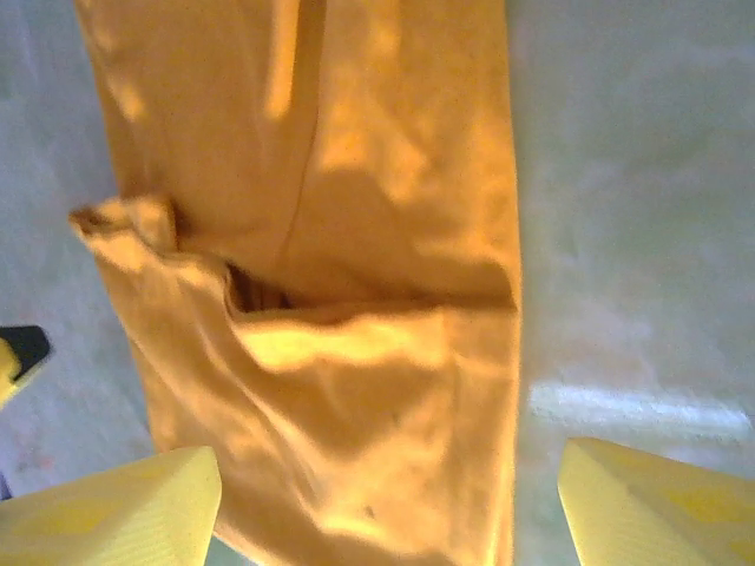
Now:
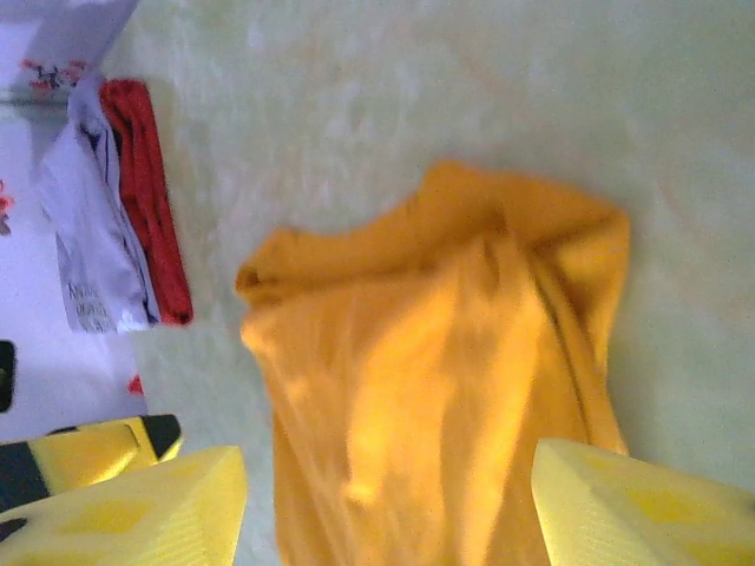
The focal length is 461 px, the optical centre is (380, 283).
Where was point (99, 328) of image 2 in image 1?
out of view
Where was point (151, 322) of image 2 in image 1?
out of view
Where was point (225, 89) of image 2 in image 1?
out of view
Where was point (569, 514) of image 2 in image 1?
on the gripper
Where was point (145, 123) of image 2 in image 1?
out of view
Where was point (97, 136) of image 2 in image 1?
out of view
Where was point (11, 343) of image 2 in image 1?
out of view
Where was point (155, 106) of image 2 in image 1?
out of view
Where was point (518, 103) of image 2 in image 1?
out of view
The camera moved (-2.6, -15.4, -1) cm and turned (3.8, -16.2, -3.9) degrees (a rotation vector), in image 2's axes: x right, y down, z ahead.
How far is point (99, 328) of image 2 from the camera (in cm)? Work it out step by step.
Match in image 1: out of view, so can't triangulate
Depth by eye ≈ 48.3 cm
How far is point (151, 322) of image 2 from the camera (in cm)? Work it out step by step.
Match in image 1: out of view, so can't triangulate
Depth by eye ≈ 39.6 cm
